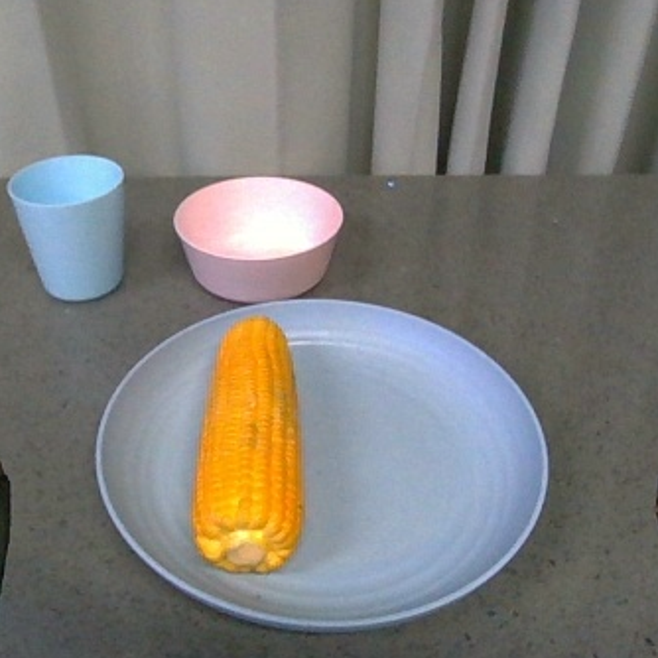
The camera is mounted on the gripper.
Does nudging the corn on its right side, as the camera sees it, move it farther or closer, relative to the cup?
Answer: closer
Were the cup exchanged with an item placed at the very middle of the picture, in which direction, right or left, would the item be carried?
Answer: left
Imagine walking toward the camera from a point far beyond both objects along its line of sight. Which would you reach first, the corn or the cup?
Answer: the cup
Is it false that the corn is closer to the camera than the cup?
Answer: no
